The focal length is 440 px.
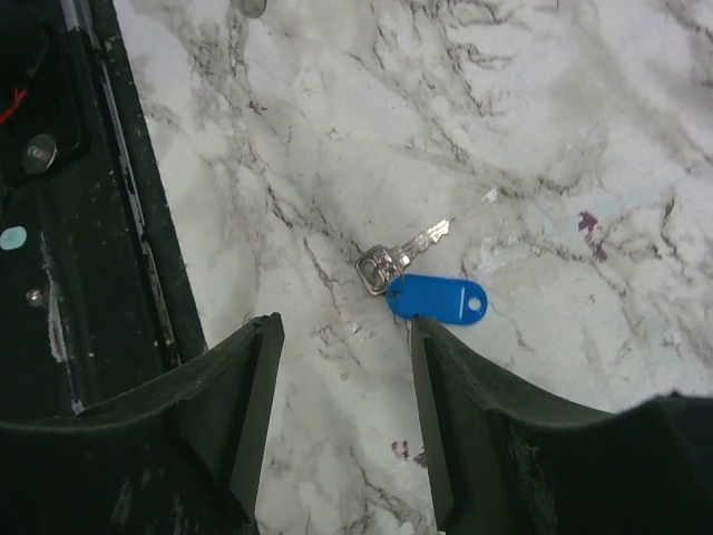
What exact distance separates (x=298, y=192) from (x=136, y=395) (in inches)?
7.17

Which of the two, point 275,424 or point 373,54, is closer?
point 275,424

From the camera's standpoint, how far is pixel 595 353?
0.638 feet

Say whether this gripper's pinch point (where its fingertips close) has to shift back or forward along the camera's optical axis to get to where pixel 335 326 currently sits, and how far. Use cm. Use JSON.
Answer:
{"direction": "forward", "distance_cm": 8.0}

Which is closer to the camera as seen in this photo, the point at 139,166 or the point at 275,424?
the point at 275,424

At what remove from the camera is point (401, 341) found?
21.9 centimetres

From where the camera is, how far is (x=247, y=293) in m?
0.25

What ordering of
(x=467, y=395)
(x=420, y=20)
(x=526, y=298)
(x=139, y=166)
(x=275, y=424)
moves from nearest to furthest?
(x=467, y=395)
(x=526, y=298)
(x=275, y=424)
(x=420, y=20)
(x=139, y=166)

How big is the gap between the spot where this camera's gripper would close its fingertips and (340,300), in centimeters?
8.2

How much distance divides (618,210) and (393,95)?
0.13m

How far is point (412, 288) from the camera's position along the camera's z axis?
0.714 feet

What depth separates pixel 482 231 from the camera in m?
0.22

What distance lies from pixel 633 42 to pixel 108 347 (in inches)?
13.24

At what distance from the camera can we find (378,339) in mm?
222

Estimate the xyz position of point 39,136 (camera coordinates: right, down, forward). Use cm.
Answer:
(-22.8, -9.5, 30.7)

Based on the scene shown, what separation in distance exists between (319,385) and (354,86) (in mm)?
170

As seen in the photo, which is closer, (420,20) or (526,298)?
(526,298)

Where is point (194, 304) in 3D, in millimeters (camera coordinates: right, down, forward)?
(-98, 20, 259)

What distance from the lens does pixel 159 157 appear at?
28.3 centimetres

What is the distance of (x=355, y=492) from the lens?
0.21 m

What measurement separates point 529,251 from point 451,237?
0.125ft

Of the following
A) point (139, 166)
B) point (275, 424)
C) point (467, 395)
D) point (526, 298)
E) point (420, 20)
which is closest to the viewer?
point (467, 395)

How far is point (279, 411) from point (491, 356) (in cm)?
11.2

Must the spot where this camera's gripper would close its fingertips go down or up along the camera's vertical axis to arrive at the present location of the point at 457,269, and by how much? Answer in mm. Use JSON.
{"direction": "up", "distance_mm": 20}

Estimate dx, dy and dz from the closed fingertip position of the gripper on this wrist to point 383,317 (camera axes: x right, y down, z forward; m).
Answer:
(0.018, 0.004, 0.074)

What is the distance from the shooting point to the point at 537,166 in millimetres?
217

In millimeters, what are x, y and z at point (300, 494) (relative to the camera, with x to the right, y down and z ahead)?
(-30, 112, 218)
